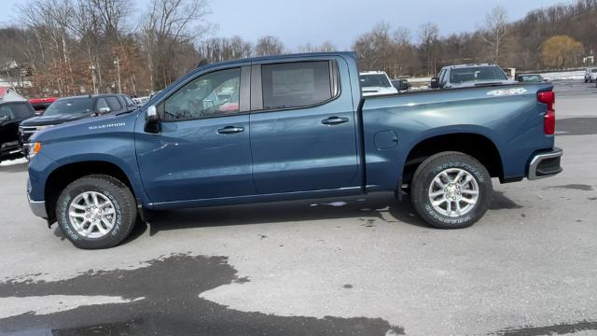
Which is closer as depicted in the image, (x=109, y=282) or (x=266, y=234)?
(x=109, y=282)

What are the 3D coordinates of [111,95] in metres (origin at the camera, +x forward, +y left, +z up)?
(14.58, 5.52, 2.13)

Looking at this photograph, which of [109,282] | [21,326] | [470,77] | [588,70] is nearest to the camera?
[21,326]

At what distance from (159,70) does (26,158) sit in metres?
59.4

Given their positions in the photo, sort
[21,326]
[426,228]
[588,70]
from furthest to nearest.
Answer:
[588,70], [426,228], [21,326]

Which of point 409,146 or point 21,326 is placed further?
point 409,146

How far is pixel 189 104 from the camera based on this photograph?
17.3 feet

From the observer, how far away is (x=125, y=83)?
192 feet

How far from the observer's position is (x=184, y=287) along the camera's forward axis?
432 centimetres

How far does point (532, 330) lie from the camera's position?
131 inches

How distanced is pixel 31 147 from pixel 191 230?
206cm

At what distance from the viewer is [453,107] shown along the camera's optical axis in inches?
203

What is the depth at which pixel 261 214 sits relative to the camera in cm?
650

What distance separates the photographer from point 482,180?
531cm

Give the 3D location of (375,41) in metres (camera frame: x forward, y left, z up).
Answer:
(79.19, -12.34, 20.27)

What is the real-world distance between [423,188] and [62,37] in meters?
63.6

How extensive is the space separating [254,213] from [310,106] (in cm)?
198

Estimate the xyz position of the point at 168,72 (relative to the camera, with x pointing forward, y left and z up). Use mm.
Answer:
(70438, 18561, 13638)

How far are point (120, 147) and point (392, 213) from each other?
3325 mm

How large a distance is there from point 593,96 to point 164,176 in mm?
28955

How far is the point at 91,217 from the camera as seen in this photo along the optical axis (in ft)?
17.7

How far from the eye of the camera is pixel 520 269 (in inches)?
169
